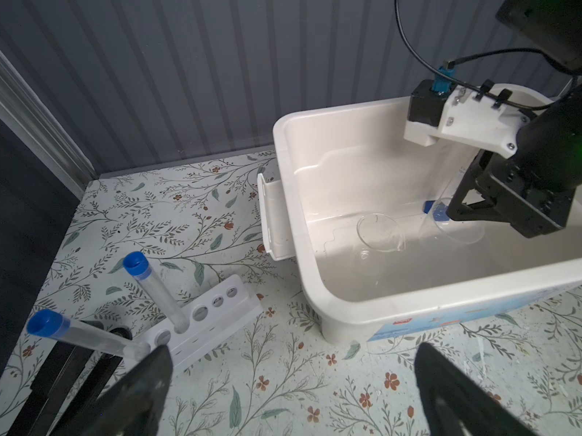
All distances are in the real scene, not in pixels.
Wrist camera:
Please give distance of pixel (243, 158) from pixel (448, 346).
Approximately 46 centimeters.
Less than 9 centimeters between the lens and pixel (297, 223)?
No.
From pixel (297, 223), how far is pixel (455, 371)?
Approximately 13 centimeters.
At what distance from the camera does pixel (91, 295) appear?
Approximately 35 centimeters.
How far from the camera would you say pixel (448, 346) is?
Approximately 29 centimeters.
